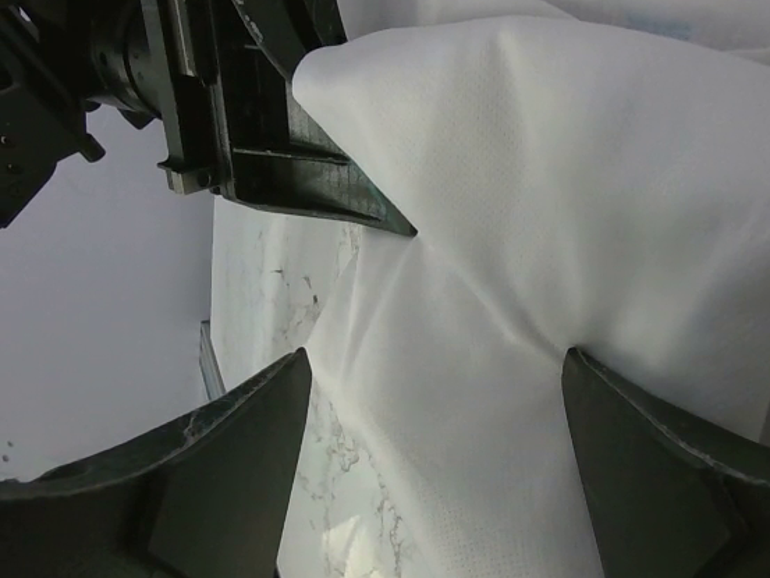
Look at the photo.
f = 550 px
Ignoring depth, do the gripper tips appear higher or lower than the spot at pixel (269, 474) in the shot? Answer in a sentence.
The gripper tips are higher in the shot.
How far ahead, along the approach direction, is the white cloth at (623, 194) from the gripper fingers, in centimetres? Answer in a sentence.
Only counting the approach direction, the white cloth at (623, 194) is forward of the fingertip plane by 1.7 cm.
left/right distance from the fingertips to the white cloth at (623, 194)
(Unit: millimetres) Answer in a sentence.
Laterally, the white cloth at (623, 194) lies away from the gripper tips by 44 mm right.
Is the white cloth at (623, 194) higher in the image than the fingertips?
Yes.
